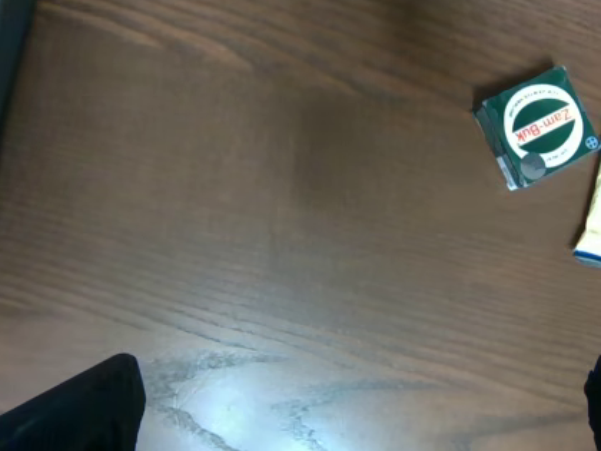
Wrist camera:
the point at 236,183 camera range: 0.310 metres
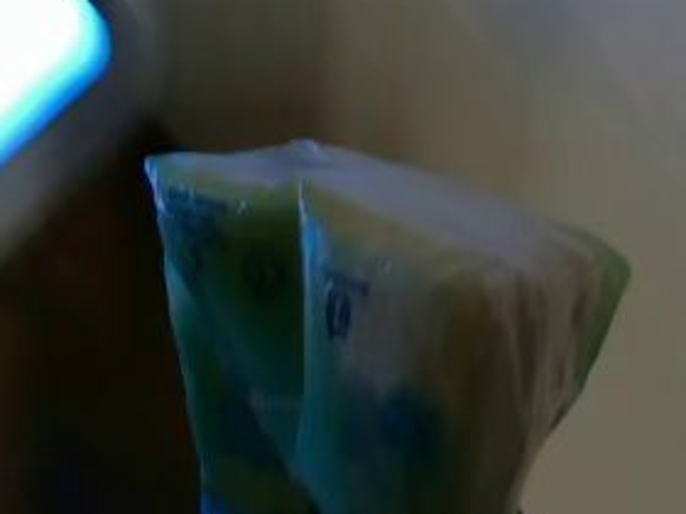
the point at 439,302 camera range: 0.064 metres
